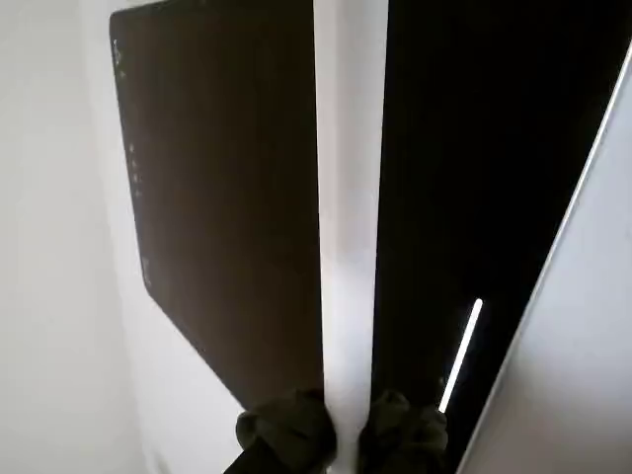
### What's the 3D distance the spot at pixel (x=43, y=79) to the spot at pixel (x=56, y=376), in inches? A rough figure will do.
12 in

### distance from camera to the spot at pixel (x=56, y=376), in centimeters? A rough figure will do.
40 cm

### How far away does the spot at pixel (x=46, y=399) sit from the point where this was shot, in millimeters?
401 mm

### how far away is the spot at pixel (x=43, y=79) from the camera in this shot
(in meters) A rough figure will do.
0.31 m

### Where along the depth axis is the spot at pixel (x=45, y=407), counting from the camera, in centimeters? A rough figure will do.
40 cm

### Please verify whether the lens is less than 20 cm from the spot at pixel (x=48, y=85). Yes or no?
no

